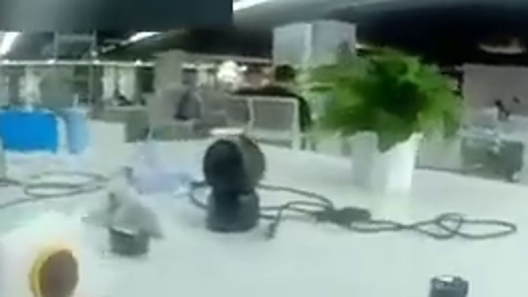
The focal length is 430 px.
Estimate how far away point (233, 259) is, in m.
0.502
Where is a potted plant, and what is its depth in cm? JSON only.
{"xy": [380, 97], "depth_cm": 85.9}
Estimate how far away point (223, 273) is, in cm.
45.6
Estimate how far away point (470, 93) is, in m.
4.967
